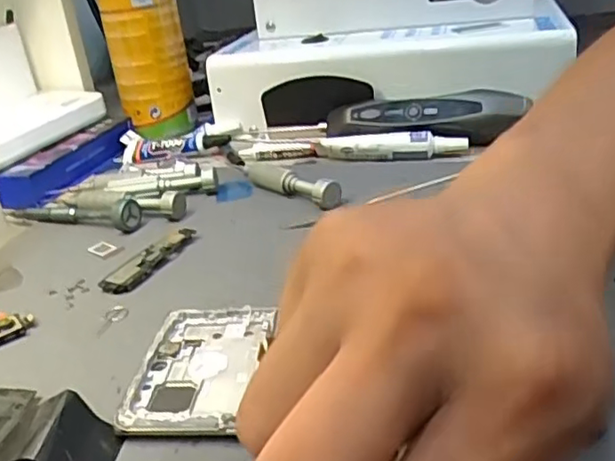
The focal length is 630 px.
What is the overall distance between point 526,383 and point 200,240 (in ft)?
0.85

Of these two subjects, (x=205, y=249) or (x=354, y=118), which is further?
(x=354, y=118)

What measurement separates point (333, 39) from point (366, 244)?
1.392ft

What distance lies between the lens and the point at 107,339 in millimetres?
275

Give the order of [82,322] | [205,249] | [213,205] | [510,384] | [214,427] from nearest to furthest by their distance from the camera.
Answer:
[510,384] < [214,427] < [82,322] < [205,249] < [213,205]

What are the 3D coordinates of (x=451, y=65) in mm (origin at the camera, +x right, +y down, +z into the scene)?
(103, -119, 453)

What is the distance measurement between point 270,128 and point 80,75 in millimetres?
192

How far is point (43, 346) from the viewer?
27.8 cm

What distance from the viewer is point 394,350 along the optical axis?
0.396 ft

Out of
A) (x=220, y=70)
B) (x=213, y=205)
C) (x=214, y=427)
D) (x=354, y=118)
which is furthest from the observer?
(x=220, y=70)

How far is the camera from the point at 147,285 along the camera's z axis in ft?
1.03

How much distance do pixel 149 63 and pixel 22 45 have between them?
0.12 meters

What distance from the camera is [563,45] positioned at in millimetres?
444

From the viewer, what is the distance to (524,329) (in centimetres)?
12.0

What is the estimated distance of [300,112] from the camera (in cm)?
50.8

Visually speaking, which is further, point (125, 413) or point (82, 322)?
point (82, 322)

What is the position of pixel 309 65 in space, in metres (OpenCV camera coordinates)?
(0.002, -0.129, 0.486)

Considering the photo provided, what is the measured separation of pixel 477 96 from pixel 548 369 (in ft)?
1.16

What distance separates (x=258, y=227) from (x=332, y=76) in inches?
6.69

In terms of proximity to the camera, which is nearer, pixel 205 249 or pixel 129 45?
pixel 205 249

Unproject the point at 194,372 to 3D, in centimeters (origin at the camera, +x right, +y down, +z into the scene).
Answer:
(-4.4, 5.5, 24.1)

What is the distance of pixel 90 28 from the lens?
0.61 meters

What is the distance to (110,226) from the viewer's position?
1.245ft
